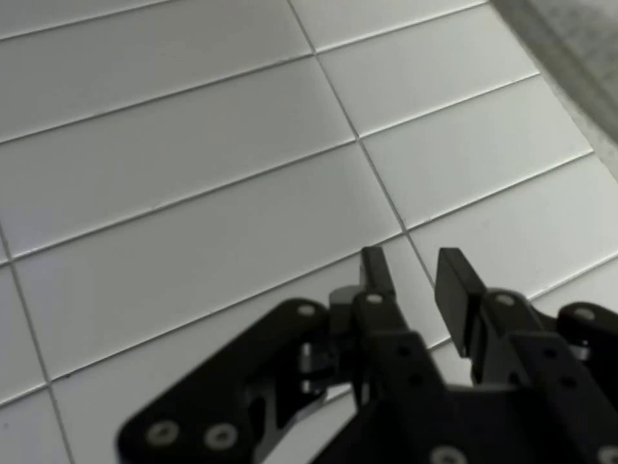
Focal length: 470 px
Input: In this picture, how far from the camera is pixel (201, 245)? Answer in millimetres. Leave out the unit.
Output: 377
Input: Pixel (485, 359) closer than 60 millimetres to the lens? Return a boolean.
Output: False
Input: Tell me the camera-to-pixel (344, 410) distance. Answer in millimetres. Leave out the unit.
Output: 354
